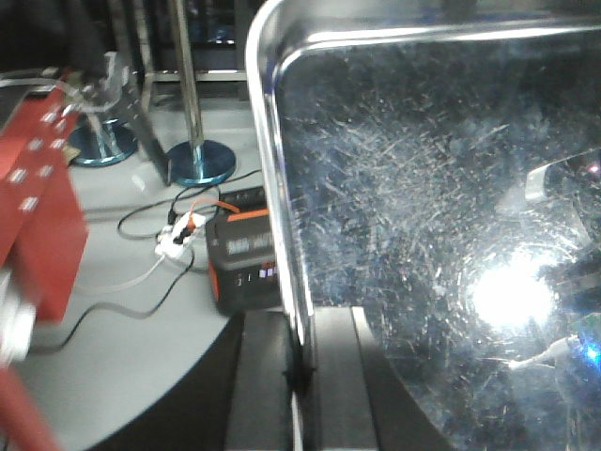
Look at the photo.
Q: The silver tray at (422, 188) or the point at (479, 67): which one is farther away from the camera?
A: the point at (479, 67)
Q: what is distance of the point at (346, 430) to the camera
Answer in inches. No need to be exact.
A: 3 in
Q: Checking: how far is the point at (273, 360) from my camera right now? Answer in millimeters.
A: 89 mm
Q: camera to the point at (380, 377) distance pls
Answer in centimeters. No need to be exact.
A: 8 cm
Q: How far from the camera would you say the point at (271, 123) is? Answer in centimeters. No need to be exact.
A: 18 cm
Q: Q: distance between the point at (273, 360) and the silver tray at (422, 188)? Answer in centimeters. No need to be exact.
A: 10 cm
